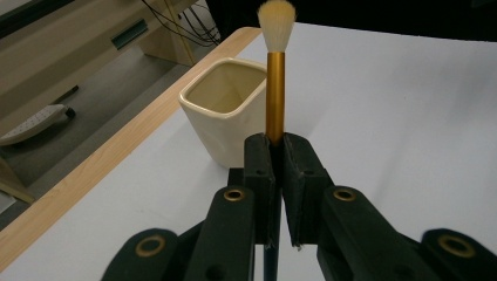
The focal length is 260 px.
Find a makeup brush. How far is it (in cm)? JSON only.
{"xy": [273, 26], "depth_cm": 9.6}
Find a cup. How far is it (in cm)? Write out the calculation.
Location: (223, 96)
Opposite edges: (219, 163), (223, 58)
Size in pixels = sqrt((223 - 219)^2 + (163 - 58)^2) = 105 px
Actual size ≈ 11.8 cm
Distance = focal length * actual size / size in pixels = 260 * 11.8 / 105 = 29.2 cm
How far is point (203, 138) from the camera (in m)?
0.279
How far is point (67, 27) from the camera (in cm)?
109.3
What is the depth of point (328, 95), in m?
0.362
